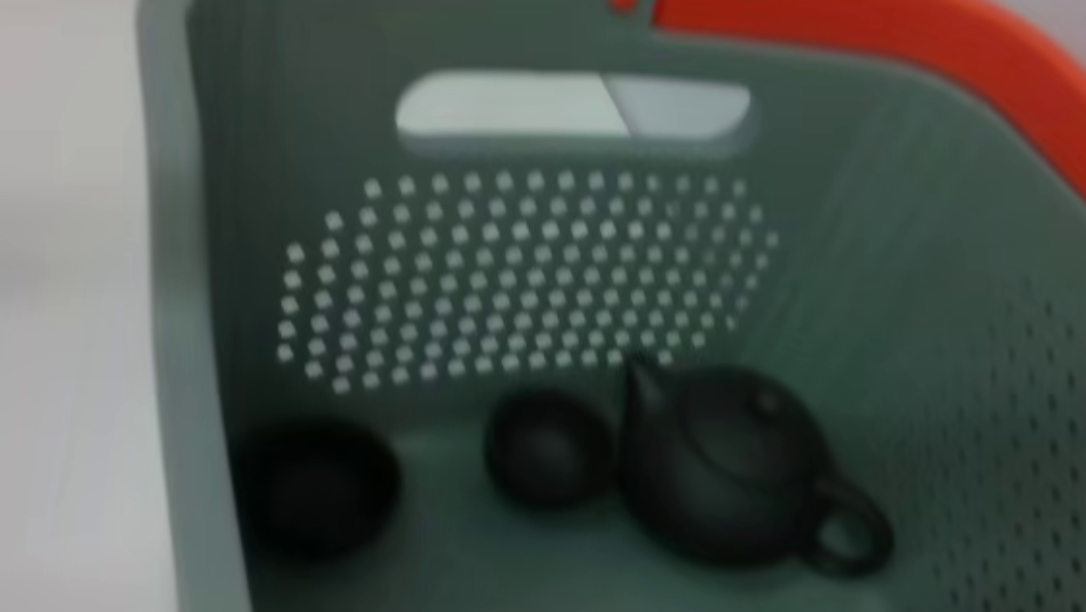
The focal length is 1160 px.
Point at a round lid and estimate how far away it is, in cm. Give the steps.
Pixel: (743, 419)
Edge pixels: (696, 373), (800, 477)
Span in the image = sqrt((800 - 696)**2 + (477 - 373)**2) = 147 px
Real span ~ 5.3 cm
Depth = focal length * real span / span in the image = 1160 * 5.3 / 147 = 41.8 cm
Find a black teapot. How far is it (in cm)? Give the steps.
Pixel: (726, 470)
Edge pixels: (749, 563), (766, 379)
Span in the image = sqrt((766 - 749)**2 + (563 - 379)**2) = 185 px
Real span ~ 6.5 cm
Depth = focal length * real span / span in the image = 1160 * 6.5 / 185 = 40.8 cm
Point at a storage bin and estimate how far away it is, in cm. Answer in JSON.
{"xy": [936, 236], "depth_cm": 38.5}
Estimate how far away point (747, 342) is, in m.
0.446
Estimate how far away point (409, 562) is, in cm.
39.0
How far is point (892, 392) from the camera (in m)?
0.417
